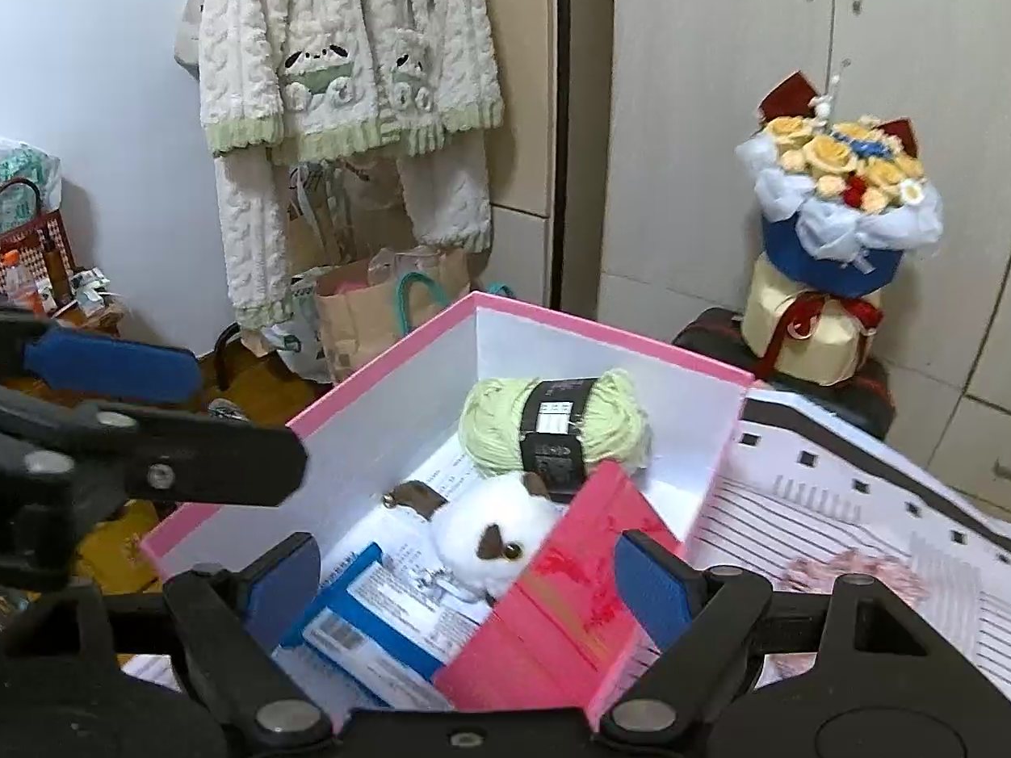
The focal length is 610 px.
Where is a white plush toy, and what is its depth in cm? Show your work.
Location: (488, 533)
Edges: (437, 552), (531, 473)
Apparent size = √((531 - 437)² + (552 - 473)²) = 123 px
Actual size ≈ 6.6 cm
Distance = focal length × actual size / apparent size = 610 × 6.6 / 123 = 32.7 cm
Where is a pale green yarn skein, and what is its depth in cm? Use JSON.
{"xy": [614, 432], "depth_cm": 34.3}
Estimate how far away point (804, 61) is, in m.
0.666
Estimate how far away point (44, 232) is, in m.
1.014
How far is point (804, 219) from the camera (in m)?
0.566
